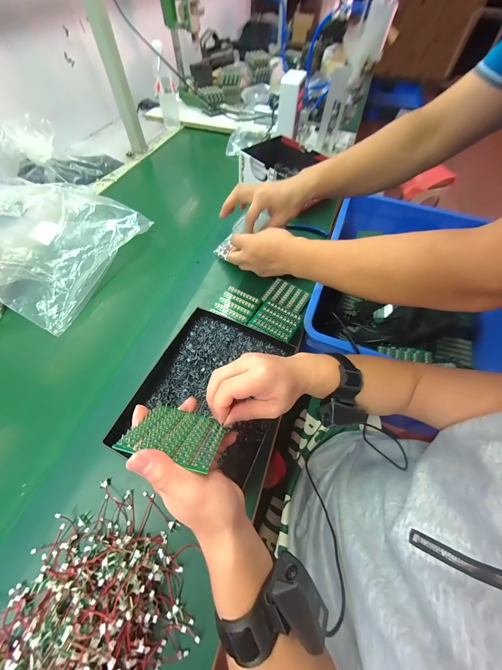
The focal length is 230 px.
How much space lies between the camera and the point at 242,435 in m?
0.321

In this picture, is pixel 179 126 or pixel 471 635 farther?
pixel 179 126

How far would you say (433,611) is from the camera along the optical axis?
0.181 m

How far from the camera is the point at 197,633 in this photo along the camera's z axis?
26.5 cm

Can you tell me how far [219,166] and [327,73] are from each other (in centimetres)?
125.2

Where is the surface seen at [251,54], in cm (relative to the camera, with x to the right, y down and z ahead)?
(0.4, -124.1, 103.3)

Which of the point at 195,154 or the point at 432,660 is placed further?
the point at 195,154

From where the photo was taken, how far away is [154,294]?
0.521 meters

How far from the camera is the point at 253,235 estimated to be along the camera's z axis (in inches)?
16.11

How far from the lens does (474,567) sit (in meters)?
0.192

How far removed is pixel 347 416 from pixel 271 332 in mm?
193

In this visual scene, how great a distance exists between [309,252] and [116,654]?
1.670 ft

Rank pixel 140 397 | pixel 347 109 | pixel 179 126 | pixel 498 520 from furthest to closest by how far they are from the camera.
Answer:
pixel 179 126, pixel 347 109, pixel 140 397, pixel 498 520

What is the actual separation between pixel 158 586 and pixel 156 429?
0.209 meters

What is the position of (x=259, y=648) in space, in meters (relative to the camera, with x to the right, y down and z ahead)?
(0.007, 0.252, 0.187)

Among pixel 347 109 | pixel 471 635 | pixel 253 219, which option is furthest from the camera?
pixel 347 109

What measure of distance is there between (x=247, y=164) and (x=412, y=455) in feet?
2.724

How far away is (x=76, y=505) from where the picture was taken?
1.069 ft

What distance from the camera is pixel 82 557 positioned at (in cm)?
27.8

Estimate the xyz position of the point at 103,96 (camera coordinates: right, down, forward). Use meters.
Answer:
(-0.584, -0.941, 0.920)

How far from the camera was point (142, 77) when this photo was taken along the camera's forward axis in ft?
3.487

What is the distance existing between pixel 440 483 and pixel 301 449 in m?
0.273
